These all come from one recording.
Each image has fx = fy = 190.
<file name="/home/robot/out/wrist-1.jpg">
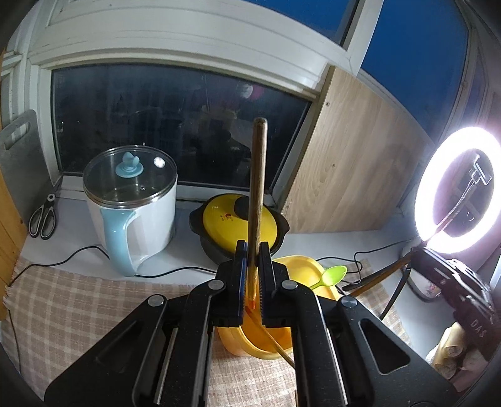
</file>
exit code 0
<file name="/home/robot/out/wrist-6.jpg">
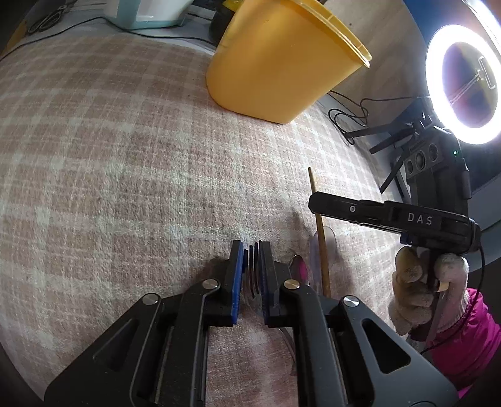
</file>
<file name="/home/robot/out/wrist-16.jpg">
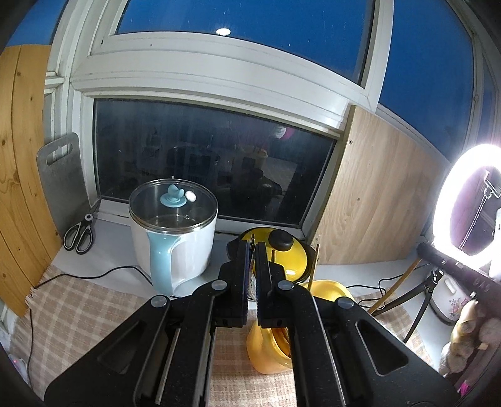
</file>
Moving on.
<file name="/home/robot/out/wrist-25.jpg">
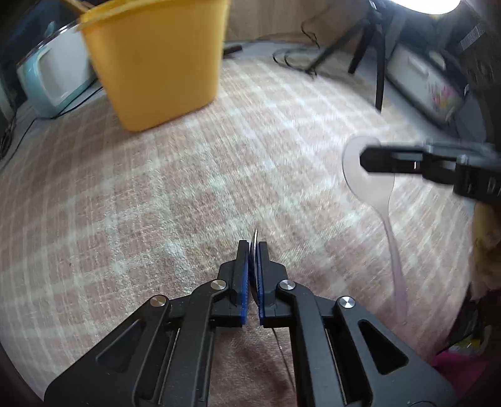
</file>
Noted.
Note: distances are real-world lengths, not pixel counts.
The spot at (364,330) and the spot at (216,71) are 0.230 m apart.
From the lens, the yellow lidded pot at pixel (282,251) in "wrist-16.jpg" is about 0.358 m away.
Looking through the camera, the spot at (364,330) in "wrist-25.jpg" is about 0.051 m away.
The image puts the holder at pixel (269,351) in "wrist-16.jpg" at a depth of 0.162 m.
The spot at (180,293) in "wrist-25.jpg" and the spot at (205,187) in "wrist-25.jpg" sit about 0.085 m from each other.
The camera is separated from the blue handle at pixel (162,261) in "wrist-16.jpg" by 0.250 m.
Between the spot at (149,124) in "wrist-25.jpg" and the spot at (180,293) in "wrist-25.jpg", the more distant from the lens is the spot at (149,124) in "wrist-25.jpg".
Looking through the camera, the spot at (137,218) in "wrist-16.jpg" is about 0.268 m away.
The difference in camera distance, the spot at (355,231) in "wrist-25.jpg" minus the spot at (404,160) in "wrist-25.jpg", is 0.067 m.
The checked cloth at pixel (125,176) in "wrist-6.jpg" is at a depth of 0.110 m.
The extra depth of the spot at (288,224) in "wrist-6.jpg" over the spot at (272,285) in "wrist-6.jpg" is 0.091 m.
